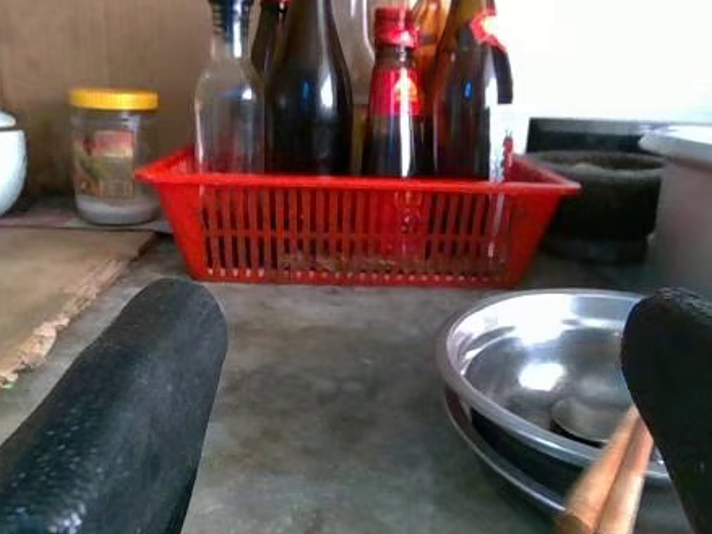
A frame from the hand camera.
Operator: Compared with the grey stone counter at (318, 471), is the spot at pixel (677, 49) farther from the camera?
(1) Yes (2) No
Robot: (1) Yes
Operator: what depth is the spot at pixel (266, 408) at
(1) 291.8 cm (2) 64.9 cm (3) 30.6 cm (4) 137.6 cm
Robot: (3) 30.6 cm
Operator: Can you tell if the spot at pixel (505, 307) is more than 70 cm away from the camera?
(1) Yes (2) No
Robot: (2) No
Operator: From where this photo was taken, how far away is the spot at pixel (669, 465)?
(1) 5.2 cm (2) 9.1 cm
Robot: (2) 9.1 cm
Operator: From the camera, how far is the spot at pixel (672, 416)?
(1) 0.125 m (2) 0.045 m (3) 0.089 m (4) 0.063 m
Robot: (3) 0.089 m
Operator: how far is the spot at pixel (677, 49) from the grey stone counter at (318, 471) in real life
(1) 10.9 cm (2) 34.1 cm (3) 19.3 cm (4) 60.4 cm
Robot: (4) 60.4 cm
